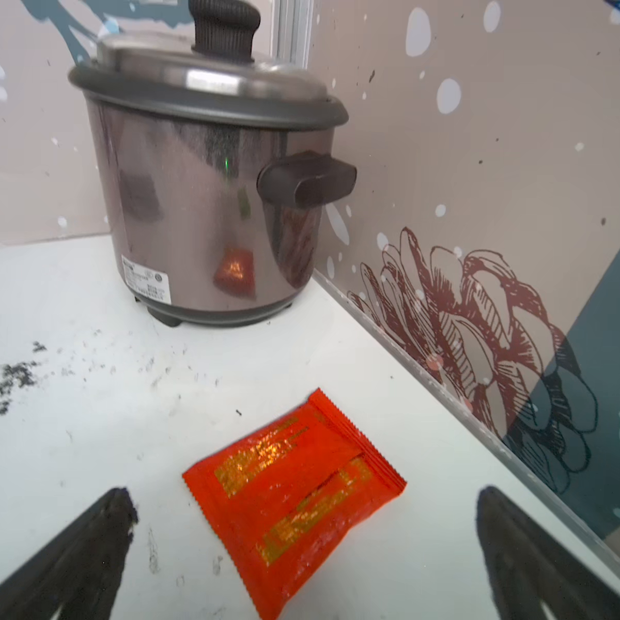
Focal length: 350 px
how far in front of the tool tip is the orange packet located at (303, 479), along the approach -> 0.077 m
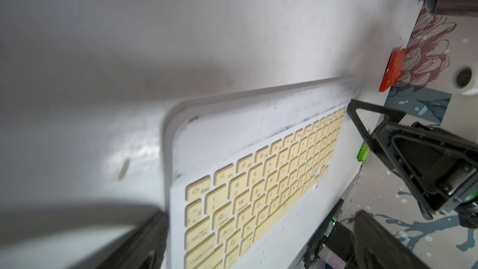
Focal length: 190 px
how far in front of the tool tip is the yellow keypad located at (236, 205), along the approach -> 0.026 m
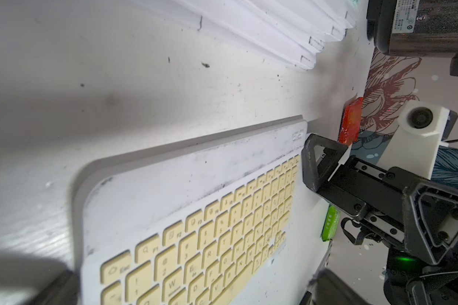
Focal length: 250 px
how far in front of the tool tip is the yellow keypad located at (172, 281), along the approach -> 0.029 m
